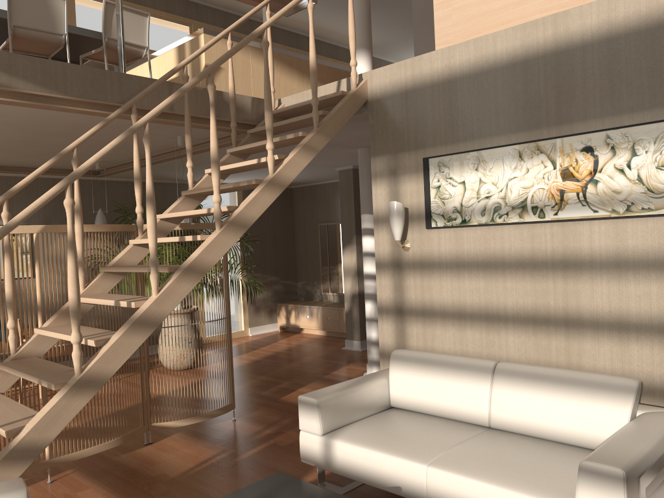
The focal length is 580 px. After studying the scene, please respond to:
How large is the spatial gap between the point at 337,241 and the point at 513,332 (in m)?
5.72

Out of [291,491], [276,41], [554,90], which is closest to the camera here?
[291,491]

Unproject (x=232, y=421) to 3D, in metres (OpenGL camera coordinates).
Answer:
(-0.82, -1.42, -4.76)

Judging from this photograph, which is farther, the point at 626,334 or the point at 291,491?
the point at 626,334

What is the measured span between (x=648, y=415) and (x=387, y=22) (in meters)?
8.49

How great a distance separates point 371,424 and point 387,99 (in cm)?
227

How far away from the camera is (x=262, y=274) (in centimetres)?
933

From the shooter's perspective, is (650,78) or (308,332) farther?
(308,332)

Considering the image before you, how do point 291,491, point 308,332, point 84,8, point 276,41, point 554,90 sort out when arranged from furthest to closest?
point 276,41 > point 308,332 > point 84,8 > point 554,90 > point 291,491

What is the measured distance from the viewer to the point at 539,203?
3394 millimetres

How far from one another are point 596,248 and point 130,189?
623 centimetres

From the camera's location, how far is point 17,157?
6026 millimetres

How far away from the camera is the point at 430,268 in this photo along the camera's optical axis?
397 centimetres

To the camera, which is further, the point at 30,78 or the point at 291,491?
the point at 30,78

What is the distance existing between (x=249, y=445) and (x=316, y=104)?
8.12 ft

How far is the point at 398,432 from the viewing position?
123 inches

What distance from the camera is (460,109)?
3.75 meters

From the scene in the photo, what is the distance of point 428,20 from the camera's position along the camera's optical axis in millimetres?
8155

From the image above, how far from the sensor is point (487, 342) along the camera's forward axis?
145 inches

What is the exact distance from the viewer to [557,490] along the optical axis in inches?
93.2

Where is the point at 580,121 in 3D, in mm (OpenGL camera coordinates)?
(1392, 715, -3227)

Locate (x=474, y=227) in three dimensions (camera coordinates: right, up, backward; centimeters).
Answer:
(92, 14, -371)

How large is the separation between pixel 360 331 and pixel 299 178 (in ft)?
8.48
